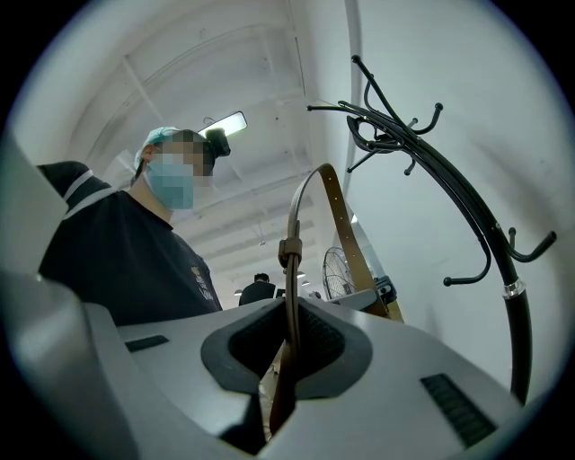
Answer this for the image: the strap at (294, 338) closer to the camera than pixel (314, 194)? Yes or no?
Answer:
Yes.
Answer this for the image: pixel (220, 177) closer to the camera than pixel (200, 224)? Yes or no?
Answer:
Yes.
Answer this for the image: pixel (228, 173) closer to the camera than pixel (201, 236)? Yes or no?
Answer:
Yes.
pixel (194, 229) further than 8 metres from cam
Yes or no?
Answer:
No.
